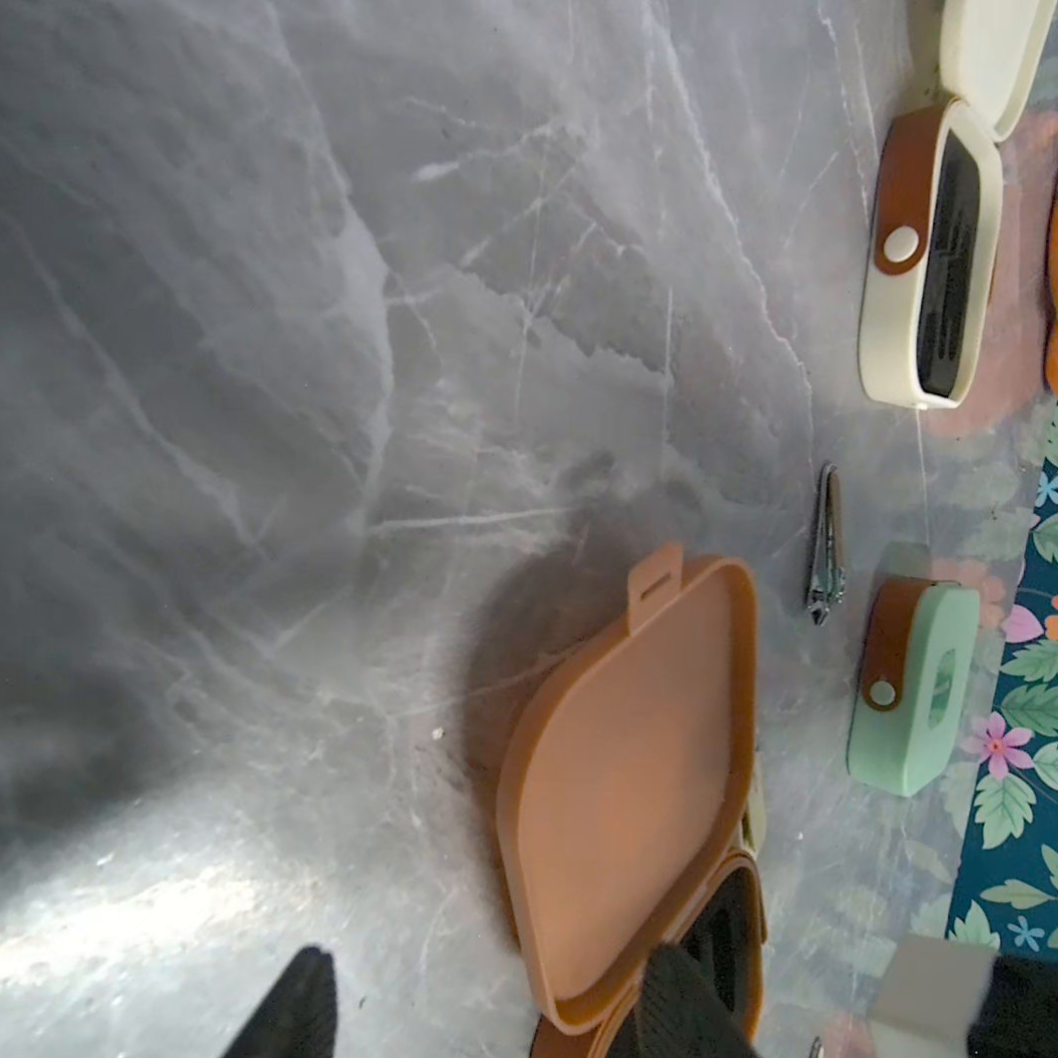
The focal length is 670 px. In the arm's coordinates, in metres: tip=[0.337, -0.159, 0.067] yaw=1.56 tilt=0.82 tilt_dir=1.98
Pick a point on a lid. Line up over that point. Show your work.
Lid: at (629, 756)
Going straight down, the gripper lands at: (315, 839)
Gap right in the image ≈ 0.088 m
Gap up in the image ≈ -0.006 m (as if seen from straight overhead; perspective puts the point's pixel above the landing spot)
Image right, in the arm's axes = (cos(yaw), sin(yaw)) = (cos(1.56), sin(1.56)) = (0.011, 1.000)
Image up, in the arm's axes = (-sin(yaw), cos(yaw)) = (-1.000, 0.011)
Move = gap right × image right + gap up × image up = 0.088 × (0.011, 1.000) + (-0.006) × (-1.000, 0.011) = (0.007, 0.088) m
Target = tip + move = (0.337, -0.159) + (0.007, 0.088) = (0.344, -0.071) m
Distance to move = √(0.007² + 0.088²) = 0.088 m
Already lined up (within 0.02 m)? 0.088 ≥ 0.02, so no
